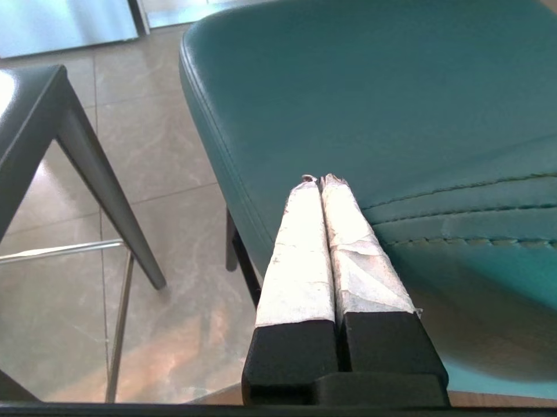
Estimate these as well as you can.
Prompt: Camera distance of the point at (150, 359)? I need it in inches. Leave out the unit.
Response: 31.5

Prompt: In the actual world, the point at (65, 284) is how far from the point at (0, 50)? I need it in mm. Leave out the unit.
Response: 1396

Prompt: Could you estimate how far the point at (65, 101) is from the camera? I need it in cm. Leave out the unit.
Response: 48.0

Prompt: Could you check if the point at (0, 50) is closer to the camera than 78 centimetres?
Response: No

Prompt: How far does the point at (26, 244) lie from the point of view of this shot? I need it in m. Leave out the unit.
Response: 1.003

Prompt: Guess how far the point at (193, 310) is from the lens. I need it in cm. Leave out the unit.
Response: 87.9

